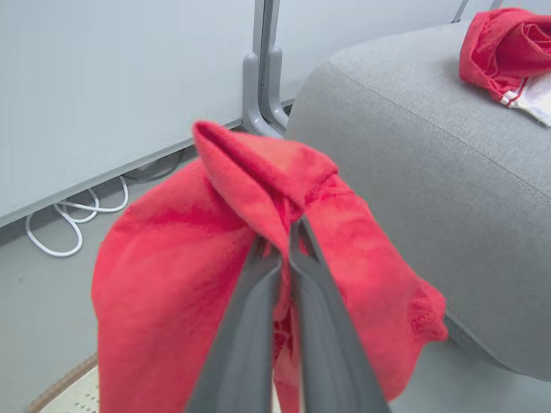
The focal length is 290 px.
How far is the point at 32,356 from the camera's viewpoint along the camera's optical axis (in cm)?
44.3

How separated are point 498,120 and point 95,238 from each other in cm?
69.4

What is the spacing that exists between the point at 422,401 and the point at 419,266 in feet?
0.73

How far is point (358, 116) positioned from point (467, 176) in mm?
162

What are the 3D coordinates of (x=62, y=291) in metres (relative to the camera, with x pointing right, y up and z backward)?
(-0.369, -0.148, -0.511)

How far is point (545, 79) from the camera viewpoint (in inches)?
12.67

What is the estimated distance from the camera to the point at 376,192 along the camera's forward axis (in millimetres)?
417

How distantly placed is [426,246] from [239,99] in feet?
1.79

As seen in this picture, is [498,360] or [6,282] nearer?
[498,360]

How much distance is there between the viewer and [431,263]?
391mm

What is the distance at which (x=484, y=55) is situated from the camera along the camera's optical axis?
0.34 m

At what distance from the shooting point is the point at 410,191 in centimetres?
37.1

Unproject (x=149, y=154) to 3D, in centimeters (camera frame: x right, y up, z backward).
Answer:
(-27.2, 11.3, -63.5)

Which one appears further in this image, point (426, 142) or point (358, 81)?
point (358, 81)

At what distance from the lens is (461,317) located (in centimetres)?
38.9

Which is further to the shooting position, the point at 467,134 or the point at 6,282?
the point at 6,282

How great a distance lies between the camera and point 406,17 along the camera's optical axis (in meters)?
0.97

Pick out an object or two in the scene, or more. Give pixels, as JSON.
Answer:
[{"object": "red garment", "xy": [174, 279]}]
